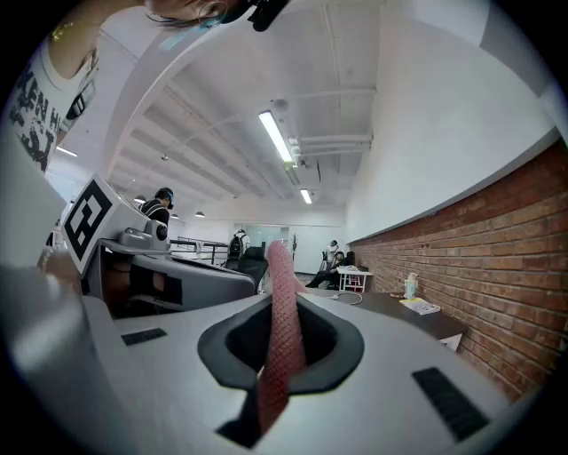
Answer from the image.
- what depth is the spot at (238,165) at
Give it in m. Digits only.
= 3.89
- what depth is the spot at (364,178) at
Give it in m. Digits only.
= 2.48
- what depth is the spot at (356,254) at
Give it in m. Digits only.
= 3.78
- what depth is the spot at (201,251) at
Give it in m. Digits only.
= 3.11
